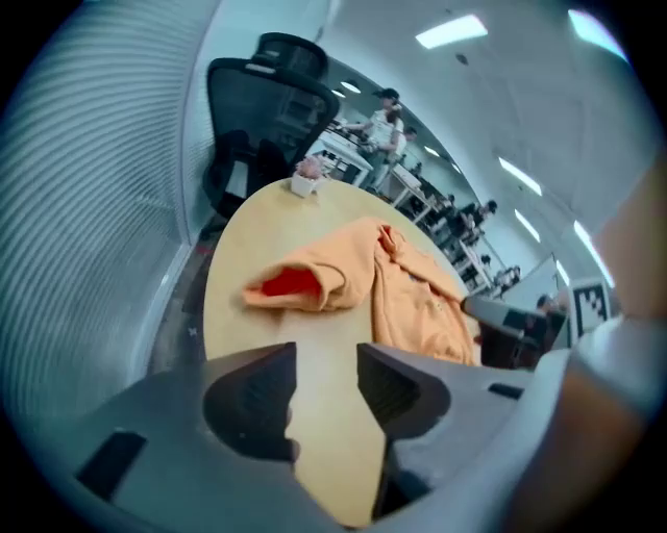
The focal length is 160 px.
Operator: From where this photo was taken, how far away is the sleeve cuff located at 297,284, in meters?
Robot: Approximately 0.175 m
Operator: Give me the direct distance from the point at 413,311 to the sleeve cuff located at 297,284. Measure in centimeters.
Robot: Approximately 23.7 cm
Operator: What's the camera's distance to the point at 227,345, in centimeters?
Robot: Approximately 12.4 cm
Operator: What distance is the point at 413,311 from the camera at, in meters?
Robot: Approximately 0.282 m
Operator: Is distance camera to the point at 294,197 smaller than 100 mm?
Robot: No
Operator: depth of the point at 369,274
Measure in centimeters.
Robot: Approximately 26.4 cm
